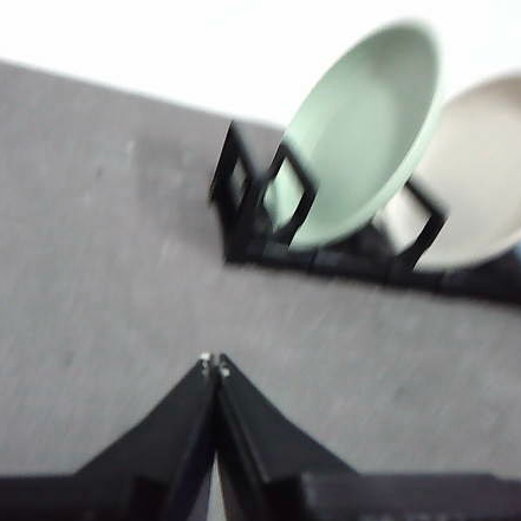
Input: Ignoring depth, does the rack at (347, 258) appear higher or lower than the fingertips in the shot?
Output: In the shot, the rack at (347, 258) appears higher than the fingertips.
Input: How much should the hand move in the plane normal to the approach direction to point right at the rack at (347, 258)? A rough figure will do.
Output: You'd move 4 in right and 3 in down.
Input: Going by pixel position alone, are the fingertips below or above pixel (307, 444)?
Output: The fingertips appear above pixel (307, 444) in the image.
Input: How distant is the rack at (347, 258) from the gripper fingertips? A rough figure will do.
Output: roughly 14 in
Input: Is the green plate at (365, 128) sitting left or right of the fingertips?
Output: Hmm, right.
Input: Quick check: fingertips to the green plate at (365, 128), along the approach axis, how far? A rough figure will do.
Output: Still 14 in.
